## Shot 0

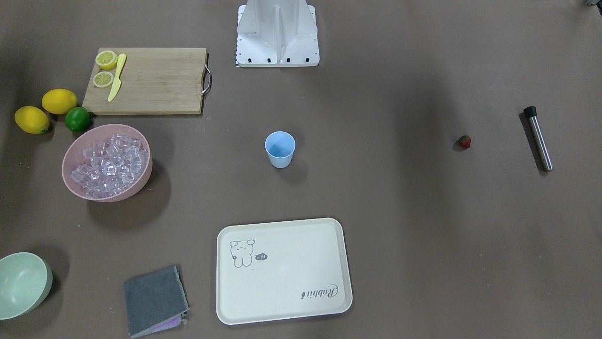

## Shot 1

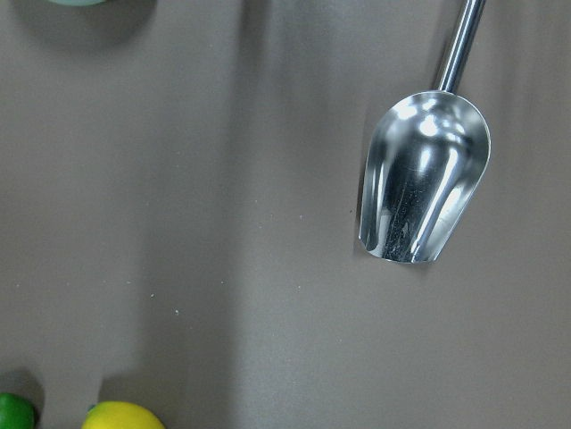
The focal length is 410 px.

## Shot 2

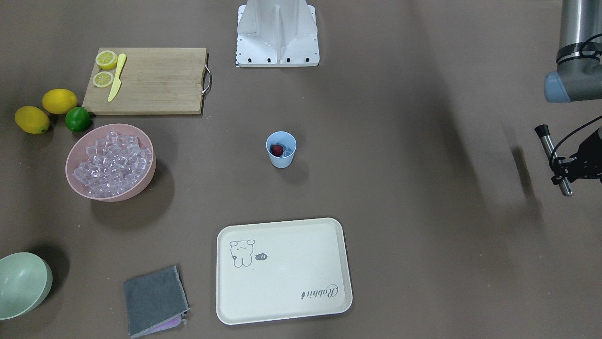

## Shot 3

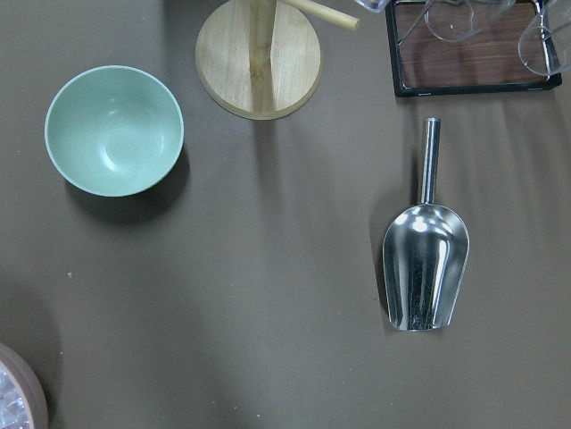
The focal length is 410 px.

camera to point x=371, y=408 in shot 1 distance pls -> Approximately 14.7 inches.
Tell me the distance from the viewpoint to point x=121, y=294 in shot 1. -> I'd estimate 14.7 inches.
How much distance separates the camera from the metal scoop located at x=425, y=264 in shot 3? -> Maybe 18.1 inches.
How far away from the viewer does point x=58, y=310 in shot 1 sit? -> 14.7 inches.
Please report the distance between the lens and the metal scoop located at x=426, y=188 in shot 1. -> It's about 13.7 inches away.
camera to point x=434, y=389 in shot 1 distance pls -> Somewhere near 14.7 inches.
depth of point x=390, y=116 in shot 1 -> Looks like 13.2 inches.
